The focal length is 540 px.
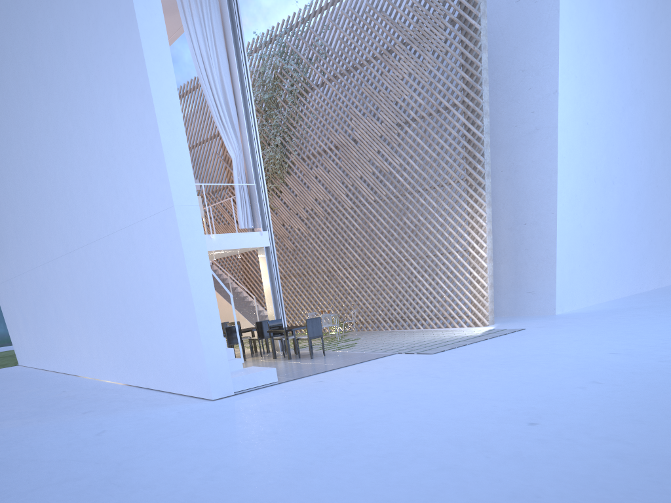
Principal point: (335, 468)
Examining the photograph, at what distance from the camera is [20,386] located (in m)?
6.71

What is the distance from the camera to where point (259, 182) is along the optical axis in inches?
242

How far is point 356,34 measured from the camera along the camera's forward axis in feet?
21.6

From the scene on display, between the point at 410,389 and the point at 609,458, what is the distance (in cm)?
181

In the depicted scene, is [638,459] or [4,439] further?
[4,439]

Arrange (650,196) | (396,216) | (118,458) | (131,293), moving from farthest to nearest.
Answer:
(650,196), (396,216), (131,293), (118,458)

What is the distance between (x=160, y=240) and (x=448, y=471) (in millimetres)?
3132

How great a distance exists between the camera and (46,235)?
6.22m

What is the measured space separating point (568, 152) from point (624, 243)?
1.98 metres

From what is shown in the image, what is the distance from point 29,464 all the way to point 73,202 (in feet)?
11.3

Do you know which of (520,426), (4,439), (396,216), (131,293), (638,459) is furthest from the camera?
(396,216)

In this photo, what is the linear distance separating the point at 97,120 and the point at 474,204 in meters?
4.04

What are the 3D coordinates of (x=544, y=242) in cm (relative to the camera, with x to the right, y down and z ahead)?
(264, -285, 680)

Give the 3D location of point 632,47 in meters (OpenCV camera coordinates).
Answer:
(3.86, -5.46, 7.00)

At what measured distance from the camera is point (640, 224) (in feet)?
26.3

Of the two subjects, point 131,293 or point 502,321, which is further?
point 502,321

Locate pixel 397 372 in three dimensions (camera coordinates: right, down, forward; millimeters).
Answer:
(503, -773, 4377)

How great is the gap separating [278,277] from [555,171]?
355cm

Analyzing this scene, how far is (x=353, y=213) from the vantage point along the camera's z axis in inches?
294

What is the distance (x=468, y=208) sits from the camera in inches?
249

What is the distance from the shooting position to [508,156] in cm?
682

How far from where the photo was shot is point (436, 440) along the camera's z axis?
2.55 meters

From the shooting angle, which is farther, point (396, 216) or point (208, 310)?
point (396, 216)
